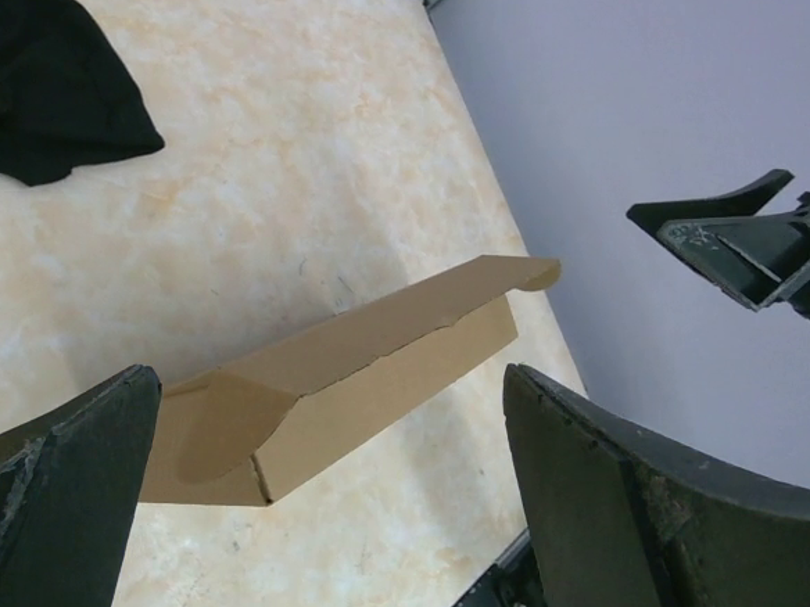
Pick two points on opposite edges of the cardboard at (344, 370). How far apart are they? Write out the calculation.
Physical span ≈ 7.2 cm
Opposite edges: (324, 322), (372, 436)
Span in the image = √((372 − 324)² + (436 − 322)²) = 124 px
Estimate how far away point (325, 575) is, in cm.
50.2
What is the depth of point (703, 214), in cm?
48.6
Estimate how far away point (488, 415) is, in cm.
70.3
